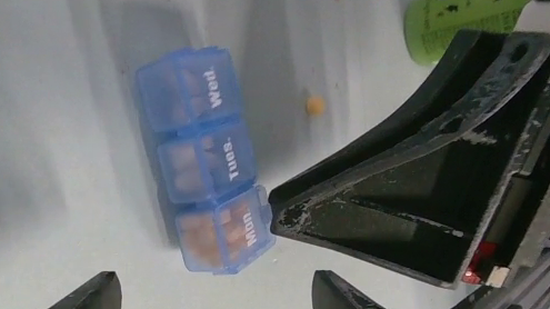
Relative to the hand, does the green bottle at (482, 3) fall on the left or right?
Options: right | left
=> right
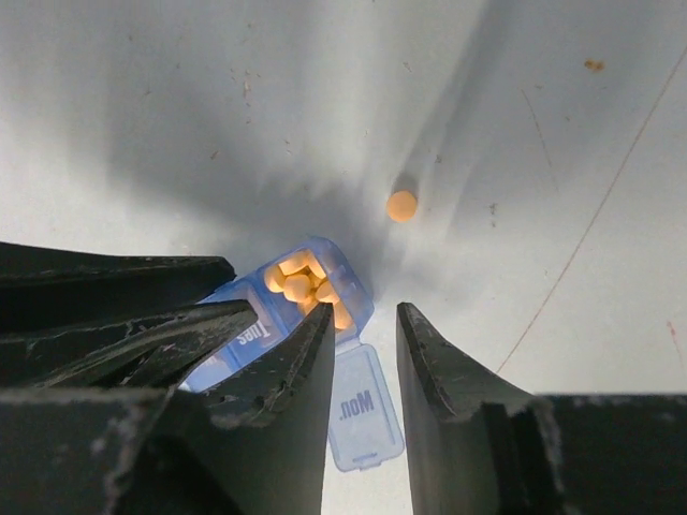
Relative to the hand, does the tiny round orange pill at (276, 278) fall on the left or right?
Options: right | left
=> left
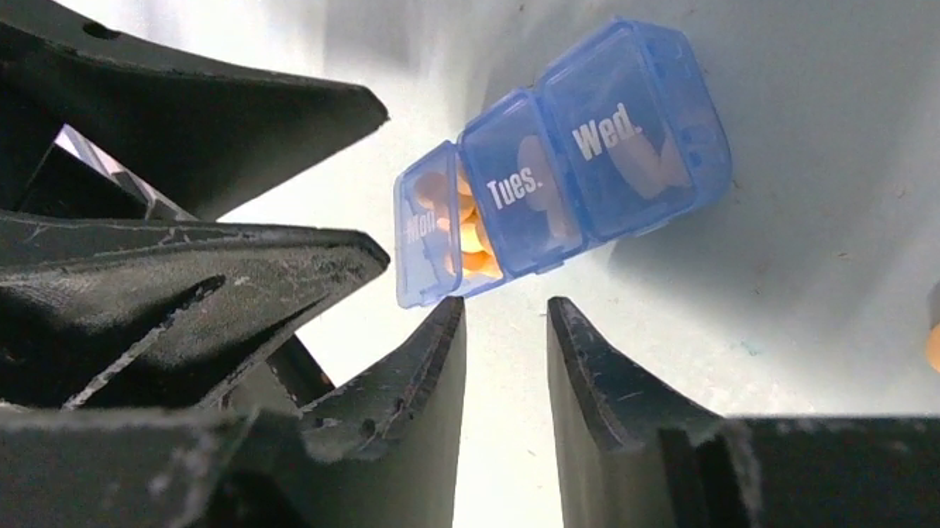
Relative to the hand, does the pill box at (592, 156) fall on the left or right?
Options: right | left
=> right
